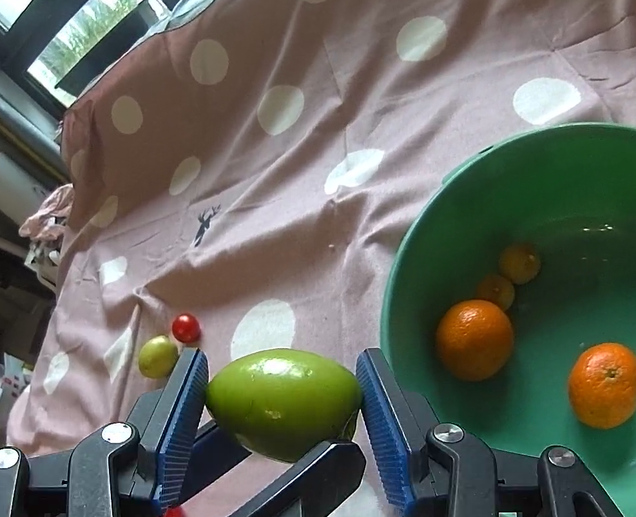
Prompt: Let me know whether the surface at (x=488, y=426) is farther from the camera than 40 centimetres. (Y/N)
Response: N

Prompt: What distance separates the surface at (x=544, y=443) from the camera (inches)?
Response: 6.9 inches from the camera.

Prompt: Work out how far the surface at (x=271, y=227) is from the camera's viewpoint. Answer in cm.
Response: It's roughly 35.6 centimetres from the lens.

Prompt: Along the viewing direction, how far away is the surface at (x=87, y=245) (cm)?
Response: About 63.9 centimetres from the camera.

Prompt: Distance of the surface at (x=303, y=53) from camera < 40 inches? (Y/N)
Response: Y

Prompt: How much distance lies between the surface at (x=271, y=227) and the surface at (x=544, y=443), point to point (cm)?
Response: Close to 27.8 centimetres.

